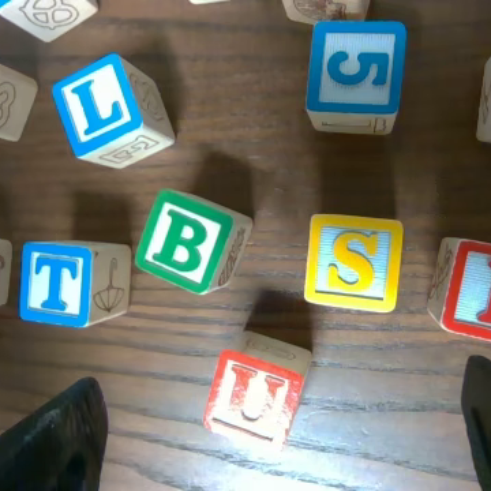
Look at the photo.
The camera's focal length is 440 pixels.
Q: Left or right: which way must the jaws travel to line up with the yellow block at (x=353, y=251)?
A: right
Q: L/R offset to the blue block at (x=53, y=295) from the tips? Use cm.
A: left 8.2 cm
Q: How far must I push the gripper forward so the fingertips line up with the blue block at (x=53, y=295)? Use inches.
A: 2.8 in
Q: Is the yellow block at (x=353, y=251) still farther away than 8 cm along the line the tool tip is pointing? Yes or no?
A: no
